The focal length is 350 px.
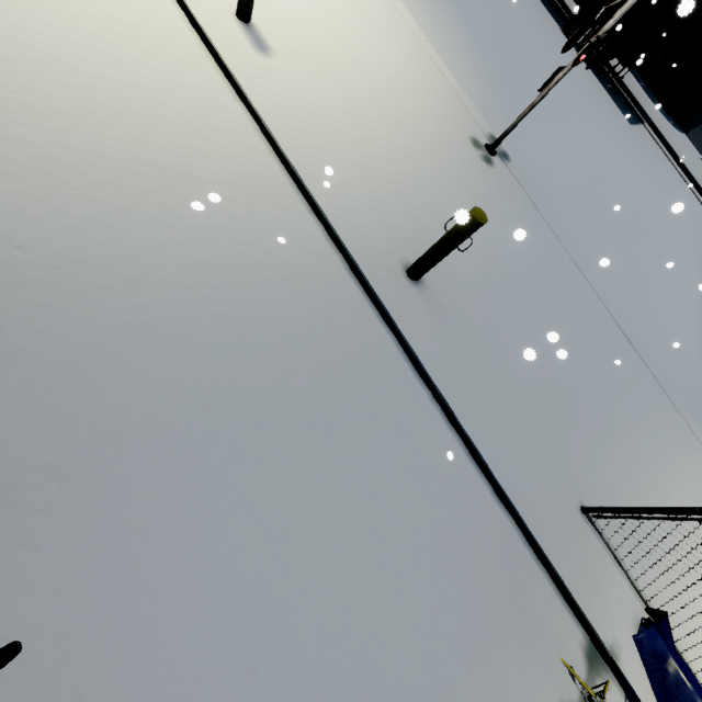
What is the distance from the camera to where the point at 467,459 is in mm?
4113

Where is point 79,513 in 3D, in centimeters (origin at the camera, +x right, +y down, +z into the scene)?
(-184, 110, 237)

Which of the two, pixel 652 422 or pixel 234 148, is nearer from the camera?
pixel 234 148

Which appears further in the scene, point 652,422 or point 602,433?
point 652,422

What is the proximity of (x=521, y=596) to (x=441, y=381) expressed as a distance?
244 centimetres

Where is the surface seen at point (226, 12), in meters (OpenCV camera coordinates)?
(-1.68, -4.58, 4.75)

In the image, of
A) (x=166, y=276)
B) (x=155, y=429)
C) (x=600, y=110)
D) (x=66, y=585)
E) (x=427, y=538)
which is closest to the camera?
(x=66, y=585)

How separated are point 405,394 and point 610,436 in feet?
12.2

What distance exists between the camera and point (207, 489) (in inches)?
109

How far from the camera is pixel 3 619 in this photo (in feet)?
6.73

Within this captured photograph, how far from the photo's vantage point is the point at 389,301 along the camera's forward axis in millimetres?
4227

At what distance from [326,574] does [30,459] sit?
2337mm

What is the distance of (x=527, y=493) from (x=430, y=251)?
308 cm

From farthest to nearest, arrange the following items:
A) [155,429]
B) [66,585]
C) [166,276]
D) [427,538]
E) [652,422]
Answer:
[652,422]
[427,538]
[166,276]
[155,429]
[66,585]

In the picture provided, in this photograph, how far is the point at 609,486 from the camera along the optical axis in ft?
16.2

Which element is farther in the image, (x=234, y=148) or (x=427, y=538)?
(x=234, y=148)

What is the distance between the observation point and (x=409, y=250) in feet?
15.5

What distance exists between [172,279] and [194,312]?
0.37 m

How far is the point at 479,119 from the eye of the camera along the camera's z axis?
23.9ft

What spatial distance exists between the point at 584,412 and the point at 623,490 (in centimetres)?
118

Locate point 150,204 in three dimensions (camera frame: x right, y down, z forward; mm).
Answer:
(-1942, -1420, 3404)

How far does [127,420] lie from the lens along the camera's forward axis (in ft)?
8.81

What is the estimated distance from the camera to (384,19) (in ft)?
22.8
